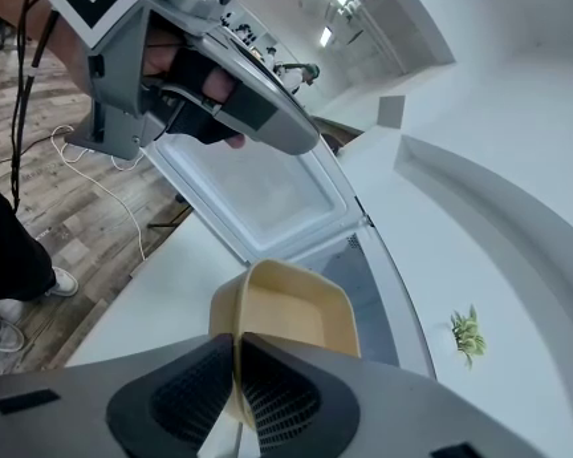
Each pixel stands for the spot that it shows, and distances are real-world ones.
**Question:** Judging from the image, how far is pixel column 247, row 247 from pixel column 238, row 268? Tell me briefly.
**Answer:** Straight-line distance, pixel column 247, row 247 to pixel column 238, row 268: 4.7cm.

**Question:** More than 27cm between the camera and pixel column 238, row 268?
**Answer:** yes

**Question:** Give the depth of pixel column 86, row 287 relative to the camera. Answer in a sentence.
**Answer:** Judging by eye, pixel column 86, row 287 is 57.4cm from the camera.

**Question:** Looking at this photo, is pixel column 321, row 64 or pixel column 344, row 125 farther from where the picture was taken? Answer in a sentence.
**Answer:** Of the two, pixel column 321, row 64 and pixel column 344, row 125, the farther is pixel column 321, row 64.

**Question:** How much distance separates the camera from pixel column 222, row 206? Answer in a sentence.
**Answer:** Pixel column 222, row 206 has a depth from the camera of 34.8cm.

